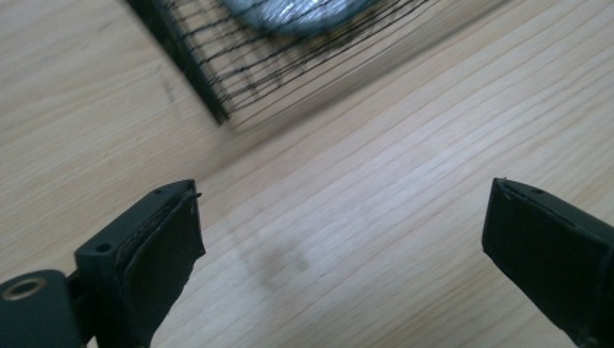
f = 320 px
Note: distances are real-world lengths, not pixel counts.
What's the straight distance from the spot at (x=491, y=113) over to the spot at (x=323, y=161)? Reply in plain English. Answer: Going straight from the spot at (x=491, y=113) to the spot at (x=323, y=161) covers 8.7cm.
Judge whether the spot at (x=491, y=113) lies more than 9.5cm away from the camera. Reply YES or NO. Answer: YES
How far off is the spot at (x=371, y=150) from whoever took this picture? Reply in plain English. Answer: The estimated depth of the spot at (x=371, y=150) from the camera is 15.8cm.
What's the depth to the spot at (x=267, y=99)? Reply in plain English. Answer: The spot at (x=267, y=99) appears at a camera distance of 17.8cm.
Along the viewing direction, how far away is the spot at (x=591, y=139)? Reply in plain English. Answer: Relative to the camera, the spot at (x=591, y=139) sits at a depth of 14.4cm.
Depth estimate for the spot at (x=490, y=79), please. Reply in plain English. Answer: The camera depth at the spot at (x=490, y=79) is 16.2cm.
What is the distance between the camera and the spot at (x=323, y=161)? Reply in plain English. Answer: Looking through the camera, the spot at (x=323, y=161) is about 16.2cm away.
